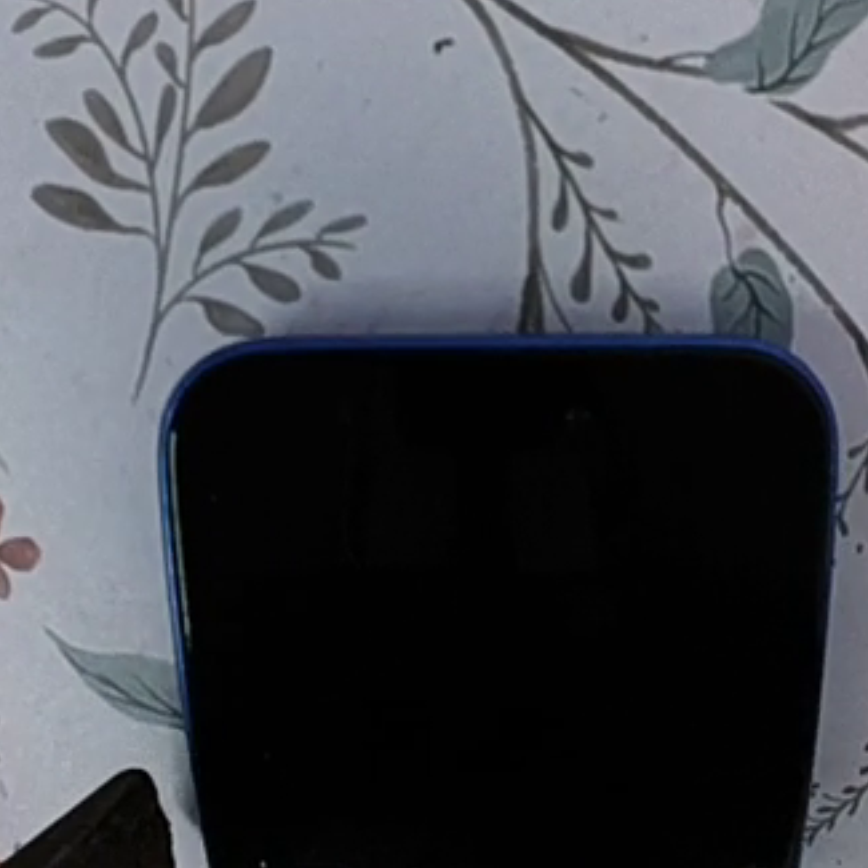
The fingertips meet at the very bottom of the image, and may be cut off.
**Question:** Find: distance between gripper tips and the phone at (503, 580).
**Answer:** Around 3 centimetres to the phone at (503, 580).

